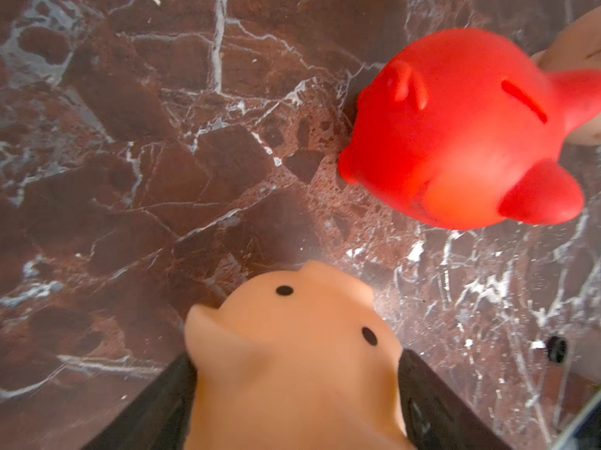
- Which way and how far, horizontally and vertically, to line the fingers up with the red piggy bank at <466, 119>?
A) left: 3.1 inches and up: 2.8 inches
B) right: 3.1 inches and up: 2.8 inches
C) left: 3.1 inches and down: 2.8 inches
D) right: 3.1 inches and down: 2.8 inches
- B) right: 3.1 inches and up: 2.8 inches
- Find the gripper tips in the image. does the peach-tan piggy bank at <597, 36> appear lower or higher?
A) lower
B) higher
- B) higher
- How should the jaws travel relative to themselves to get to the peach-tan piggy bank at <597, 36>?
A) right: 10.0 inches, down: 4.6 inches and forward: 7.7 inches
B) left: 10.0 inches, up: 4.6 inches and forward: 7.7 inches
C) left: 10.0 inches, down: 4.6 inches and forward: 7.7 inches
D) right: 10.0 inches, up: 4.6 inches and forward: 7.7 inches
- D) right: 10.0 inches, up: 4.6 inches and forward: 7.7 inches
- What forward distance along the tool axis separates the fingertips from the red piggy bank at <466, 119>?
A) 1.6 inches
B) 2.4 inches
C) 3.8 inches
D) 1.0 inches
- B) 2.4 inches
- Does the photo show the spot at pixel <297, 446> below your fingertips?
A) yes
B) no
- A) yes
